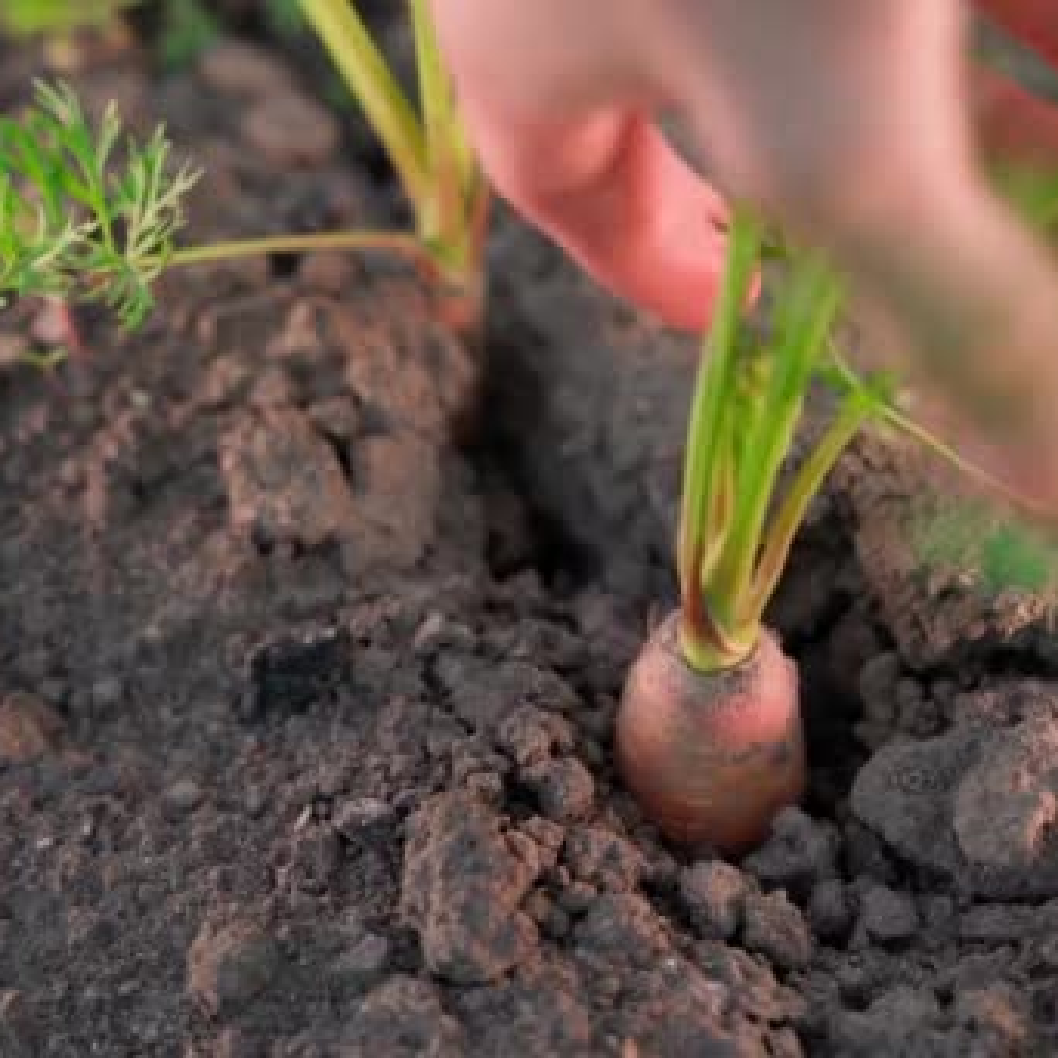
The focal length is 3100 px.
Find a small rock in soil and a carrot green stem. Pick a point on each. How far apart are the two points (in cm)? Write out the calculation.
Small rock in soil: at (465, 892), depth ≈ 48.2 cm
Carrot green stem: at (709, 453), depth ≈ 47.6 cm
Difference across the image ≈ 7.8 cm
Depth difference = 48.2 - 47.6 = 0.6 cm
Total distance = sqrt(difference across the image^2 + depth difference^2) = sqrt(7.8^2 + 0.6^2) = 7.8 cm
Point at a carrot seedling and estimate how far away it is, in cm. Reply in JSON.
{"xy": [756, 515], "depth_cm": 48.4}
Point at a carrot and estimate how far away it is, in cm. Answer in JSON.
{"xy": [709, 740], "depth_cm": 50.3}
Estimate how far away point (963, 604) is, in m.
0.529
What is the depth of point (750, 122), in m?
0.387
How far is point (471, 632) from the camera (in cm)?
53.5
